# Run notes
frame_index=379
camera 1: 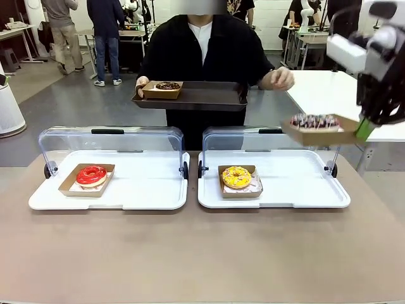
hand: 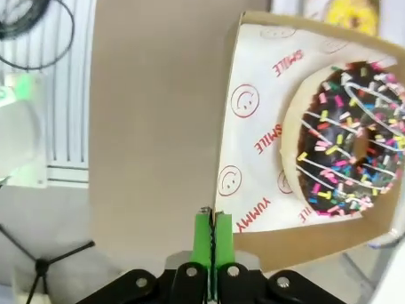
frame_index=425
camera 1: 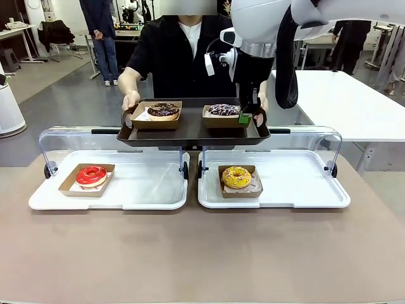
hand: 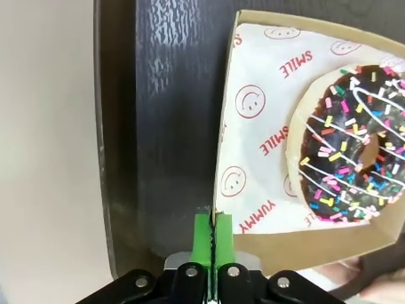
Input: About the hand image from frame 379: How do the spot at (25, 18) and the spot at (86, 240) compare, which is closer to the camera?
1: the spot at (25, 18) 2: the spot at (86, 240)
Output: 1
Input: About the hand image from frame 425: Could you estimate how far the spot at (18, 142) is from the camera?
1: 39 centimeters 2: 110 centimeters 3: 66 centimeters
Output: 1
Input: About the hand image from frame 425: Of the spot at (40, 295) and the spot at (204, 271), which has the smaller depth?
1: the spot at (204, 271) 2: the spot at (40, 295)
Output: 1
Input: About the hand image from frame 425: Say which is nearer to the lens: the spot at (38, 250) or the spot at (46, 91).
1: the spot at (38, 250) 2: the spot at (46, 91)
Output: 2
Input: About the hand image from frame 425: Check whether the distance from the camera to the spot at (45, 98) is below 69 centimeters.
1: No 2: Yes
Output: 2
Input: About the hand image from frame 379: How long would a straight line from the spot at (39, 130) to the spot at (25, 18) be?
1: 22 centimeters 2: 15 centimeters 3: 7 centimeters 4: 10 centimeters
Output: 1
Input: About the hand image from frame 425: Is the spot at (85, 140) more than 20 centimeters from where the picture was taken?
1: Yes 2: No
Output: 1
